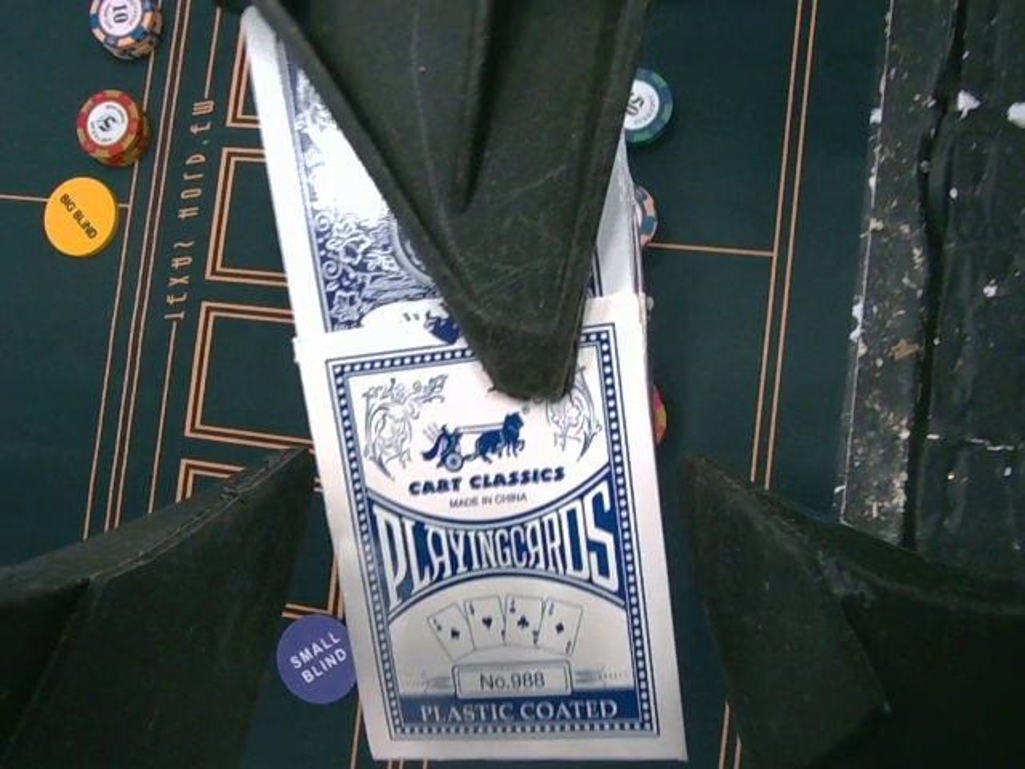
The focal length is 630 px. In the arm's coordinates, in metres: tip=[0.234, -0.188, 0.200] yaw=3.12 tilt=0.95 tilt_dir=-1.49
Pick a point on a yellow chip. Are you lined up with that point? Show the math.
Yellow chip: pixel (80, 220)
Going straight down, the gripper lands at: (492, 465)
Offset right in the image ~ -0.279 m
Offset up in the image ~ 0.134 m
Image right, in the arm's axes = (cos(yaw), sin(yaw)) = (cos(3.12), sin(3.12)) = (-1.000, 0.022)
Image up, in the arm's axes = (-sin(yaw), cos(yaw)) = (-0.022, -1.000)
Move = offset right * image right + offset up * image up = -0.279 * (-1.000, 0.022) + 0.134 * (-0.022, -1.000) = (0.276, -0.140) m
Goal = tip + move = (0.234, -0.188) + (0.276, -0.140) = (0.510, -0.328) m
Distance to move = sqrt(0.276**2 + (-0.140)**2) = 0.309 m
Lined up (within 0.02 m)? 0.309 >= 0.02, so no
